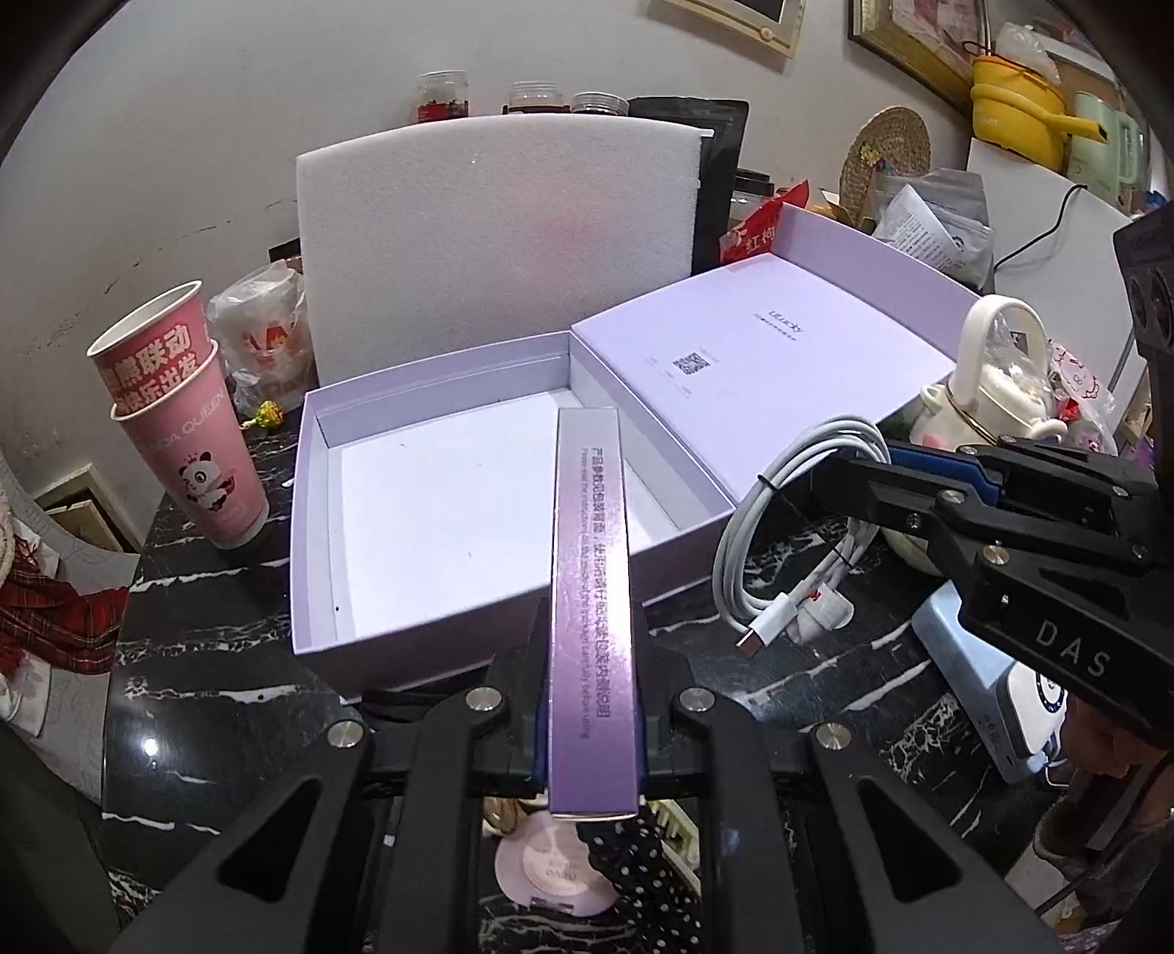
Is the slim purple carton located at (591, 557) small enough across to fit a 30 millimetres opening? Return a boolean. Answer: true
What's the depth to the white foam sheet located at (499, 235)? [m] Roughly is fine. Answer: approximately 0.31 metres
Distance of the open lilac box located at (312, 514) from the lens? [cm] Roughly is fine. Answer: approximately 24 centimetres
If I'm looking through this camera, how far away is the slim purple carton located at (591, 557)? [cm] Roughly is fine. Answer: approximately 9 centimetres
